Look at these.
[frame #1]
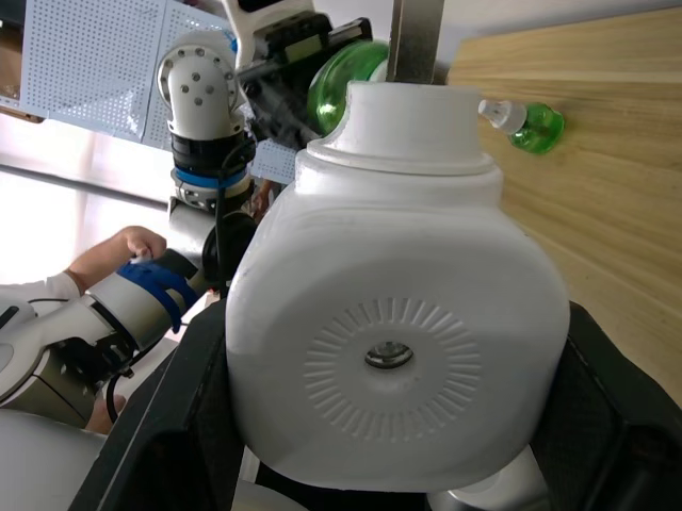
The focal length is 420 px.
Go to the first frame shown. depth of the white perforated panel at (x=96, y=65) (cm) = 108.2
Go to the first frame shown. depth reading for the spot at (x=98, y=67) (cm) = 108.4
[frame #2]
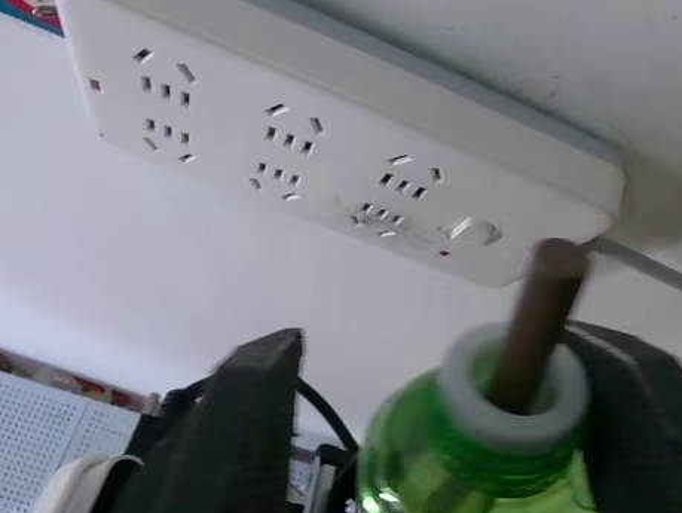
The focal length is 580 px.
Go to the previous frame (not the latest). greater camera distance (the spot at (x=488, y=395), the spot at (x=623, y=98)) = spot at (x=623, y=98)
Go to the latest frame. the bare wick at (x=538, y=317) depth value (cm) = 7.1
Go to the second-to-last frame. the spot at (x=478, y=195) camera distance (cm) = 6.6
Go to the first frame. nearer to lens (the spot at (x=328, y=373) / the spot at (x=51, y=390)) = spot at (x=328, y=373)
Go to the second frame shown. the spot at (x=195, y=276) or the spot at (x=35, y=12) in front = spot at (x=35, y=12)
